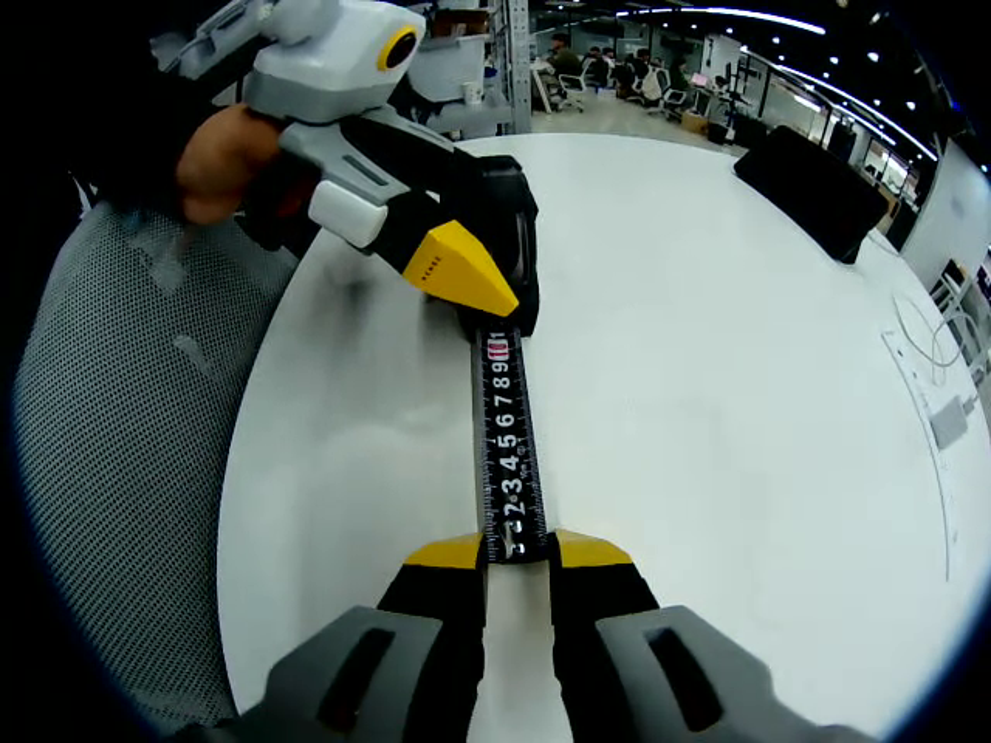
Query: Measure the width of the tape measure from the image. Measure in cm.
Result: 2.4cm
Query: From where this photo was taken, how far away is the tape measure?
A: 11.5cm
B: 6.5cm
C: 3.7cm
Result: A: 11.5cm
